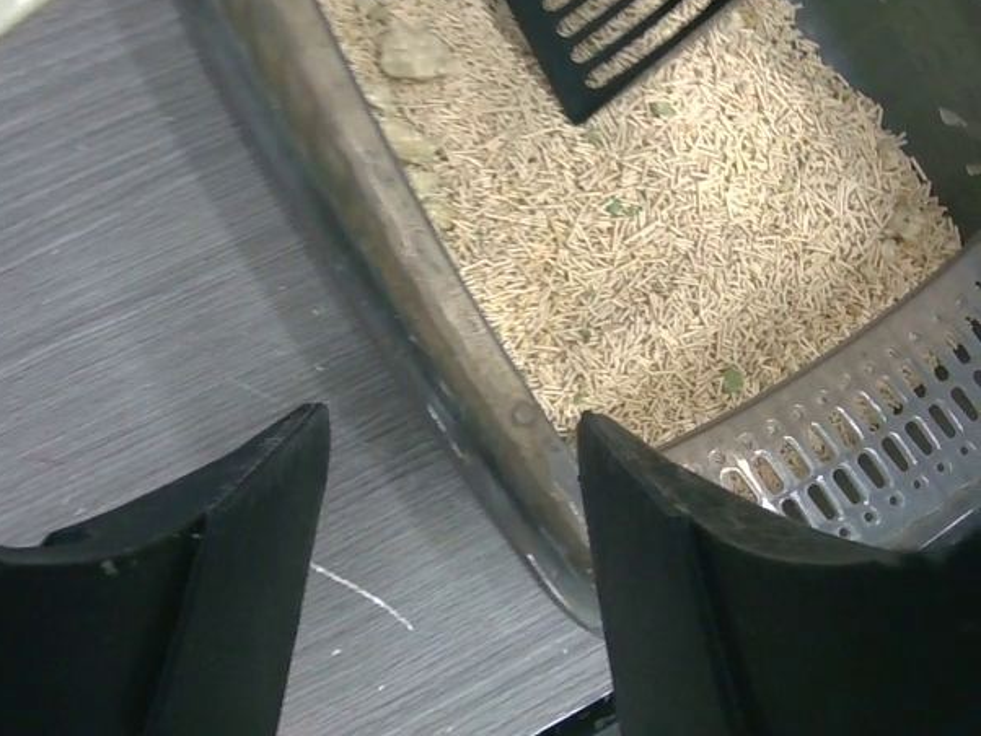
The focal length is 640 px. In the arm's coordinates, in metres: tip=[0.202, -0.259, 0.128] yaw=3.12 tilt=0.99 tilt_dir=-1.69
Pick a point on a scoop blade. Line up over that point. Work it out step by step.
Scoop blade: pixel (623, 20)
Going straight down, the gripper lands at: (428, 419)
Offset right in the image ≈ 0.071 m
Offset up in the image ≈ 0.147 m
Image right, in the arm's axes = (cos(yaw), sin(yaw)) = (cos(3.12), sin(3.12)) = (-1.000, 0.022)
Image up, in the arm's axes = (-sin(yaw), cos(yaw)) = (-0.022, -1.000)
Move = offset right * image right + offset up * image up = 0.071 * (-1.000, 0.022) + 0.147 * (-0.022, -1.000) = (-0.074, -0.145) m
Target = tip + move = (0.202, -0.259) + (-0.074, -0.145) = (0.128, -0.404) m
Distance to move = sqrt((-0.074)^2 + (-0.145)^2) = 0.163 m
Lined up to begin with (within 0.02 m)? 0.163 >= 0.02, so no
